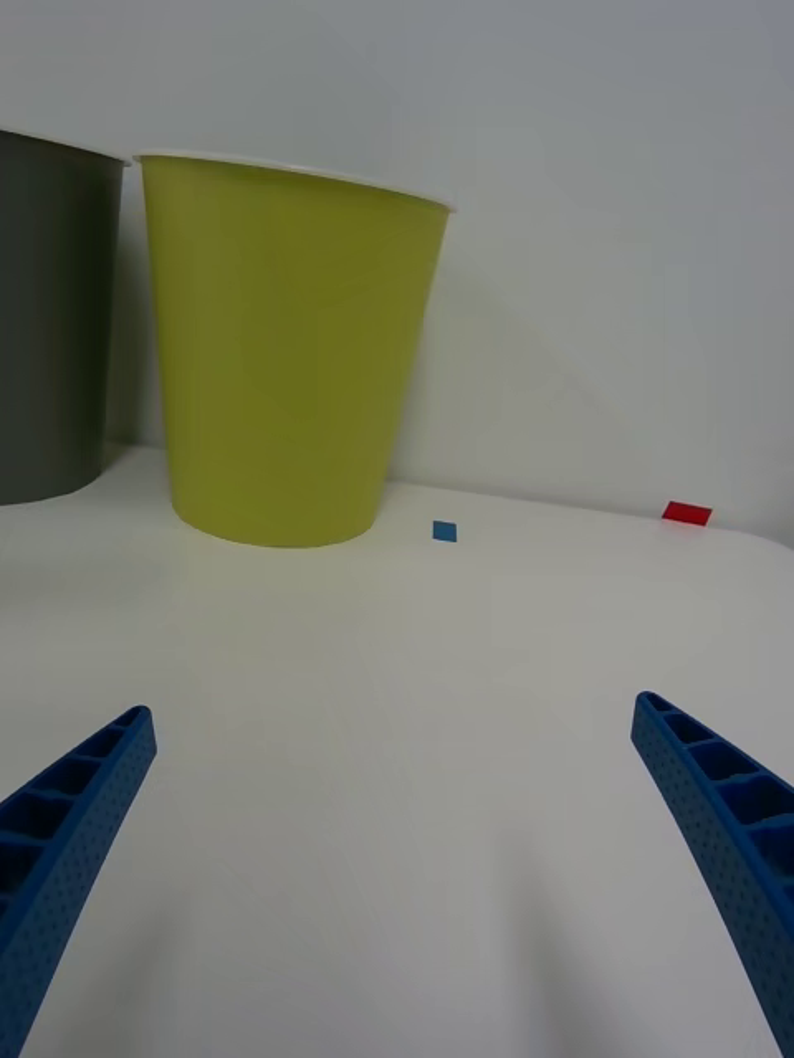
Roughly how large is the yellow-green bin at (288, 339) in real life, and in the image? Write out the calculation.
Real span ≈ 22.9 cm
Edge pixels: (233, 540), (296, 170)
Apparent span = sqrt((296 - 233)^2 + (540 - 170)^2) = 375 px
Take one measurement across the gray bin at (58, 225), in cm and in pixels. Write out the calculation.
Real span ≈ 22.4 cm
Edge pixels: (62, 146), (62, 493)
Apparent span = 493 - 146 = 347 px
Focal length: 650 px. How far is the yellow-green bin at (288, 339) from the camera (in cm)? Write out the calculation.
Distance from the camera = focal length * real span / apparent span = 650 * 22.9 / 375 = 39.7 cm
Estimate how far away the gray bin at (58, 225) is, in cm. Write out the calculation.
Distance from the camera = focal length * real span / apparent span = 650 * 22.4 / 347 = 42.0 cm
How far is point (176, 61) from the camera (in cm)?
46.9
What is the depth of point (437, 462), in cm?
60.4
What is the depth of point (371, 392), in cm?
41.9
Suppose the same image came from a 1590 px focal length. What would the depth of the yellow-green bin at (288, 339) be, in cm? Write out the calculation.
Distance from the camera = focal length * real span / apparent span = 1590 * 22.9 / 375 = 97.1 cm
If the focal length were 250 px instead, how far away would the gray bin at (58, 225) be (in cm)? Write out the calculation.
Distance from the camera = focal length * real span / apparent span = 250 * 22.4 / 347 = 16.1 cm
